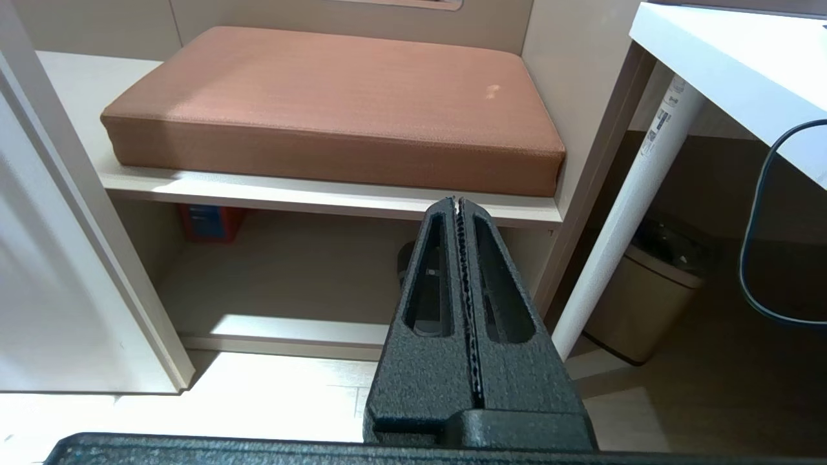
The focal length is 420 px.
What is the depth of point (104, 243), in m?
0.558
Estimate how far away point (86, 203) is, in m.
0.517
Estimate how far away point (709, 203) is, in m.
1.165
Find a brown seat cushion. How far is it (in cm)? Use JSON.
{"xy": [268, 102], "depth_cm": 63.3}
